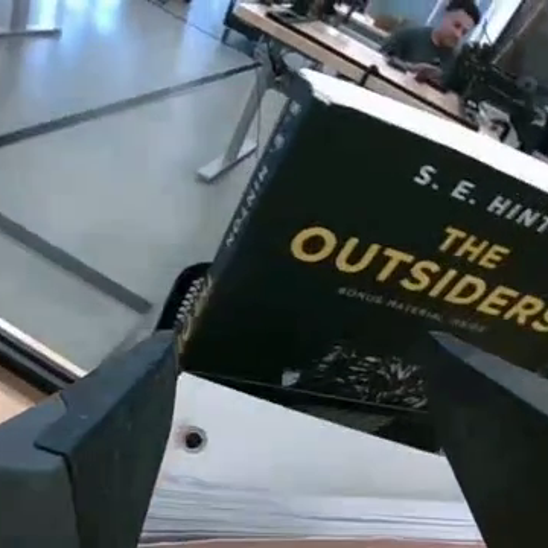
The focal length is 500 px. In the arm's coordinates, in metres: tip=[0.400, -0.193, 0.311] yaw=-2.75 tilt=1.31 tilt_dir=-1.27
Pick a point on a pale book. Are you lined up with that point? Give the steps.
Pale book: at (308, 472)
Where the gripper would land if it went straight down: (238, 480)
Gap right in the picture ~ 0.020 m
Gap up in the picture ~ 0.005 m
Picture right, in the arm's axes = (cos(yaw), sin(yaw)) = (cos(-2.75), sin(-2.75)) = (-0.924, -0.382)
Picture up, in the arm's axes = (-sin(yaw), cos(yaw)) = (0.382, -0.924)
Move = gap right * picture right + gap up * picture up = 0.020 * (-0.924, -0.382) + 0.005 * (0.382, -0.924) = (-0.017, -0.012) m
New position = tip + move = (0.400, -0.193) + (-0.017, -0.012) = (0.383, -0.205) m
Length of the move = sqrt((-0.017)**2 + (-0.012)**2) = 0.021 m
Lined up (within 0.02 m)? 0.021 >= 0.02, so no
